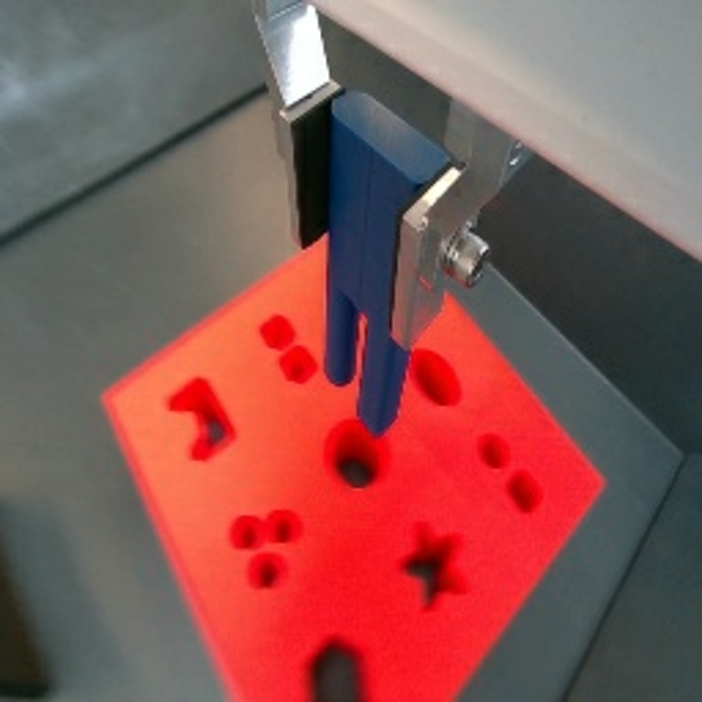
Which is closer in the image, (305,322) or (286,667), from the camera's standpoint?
(286,667)

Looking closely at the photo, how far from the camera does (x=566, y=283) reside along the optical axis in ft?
1.184

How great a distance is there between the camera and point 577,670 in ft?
0.883

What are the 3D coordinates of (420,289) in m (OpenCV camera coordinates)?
(0.023, -0.013, 0.124)

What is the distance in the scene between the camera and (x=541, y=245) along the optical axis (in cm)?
36.7

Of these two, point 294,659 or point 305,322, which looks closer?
point 294,659

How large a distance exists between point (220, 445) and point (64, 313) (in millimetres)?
185

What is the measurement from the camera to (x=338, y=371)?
197 mm

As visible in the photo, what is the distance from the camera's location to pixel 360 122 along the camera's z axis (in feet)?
0.430

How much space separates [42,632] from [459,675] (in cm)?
25.0

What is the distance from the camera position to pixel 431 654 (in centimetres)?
22.5

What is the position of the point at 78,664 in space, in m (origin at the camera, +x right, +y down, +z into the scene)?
(-0.160, 0.143, 0.256)

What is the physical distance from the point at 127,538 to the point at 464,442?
0.230 metres

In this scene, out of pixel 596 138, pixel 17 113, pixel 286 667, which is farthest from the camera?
pixel 17 113

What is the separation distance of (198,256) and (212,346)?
0.123 metres

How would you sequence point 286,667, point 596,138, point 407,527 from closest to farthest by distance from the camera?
1. point 596,138
2. point 286,667
3. point 407,527

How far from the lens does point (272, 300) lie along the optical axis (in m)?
0.314

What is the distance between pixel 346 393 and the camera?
0.938 feet

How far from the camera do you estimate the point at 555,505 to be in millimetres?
263

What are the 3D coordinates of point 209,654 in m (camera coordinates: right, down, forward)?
(-0.083, 0.141, 0.263)

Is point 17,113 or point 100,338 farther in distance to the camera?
point 17,113

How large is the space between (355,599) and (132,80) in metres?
0.422

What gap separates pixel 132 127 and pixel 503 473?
1.373 ft
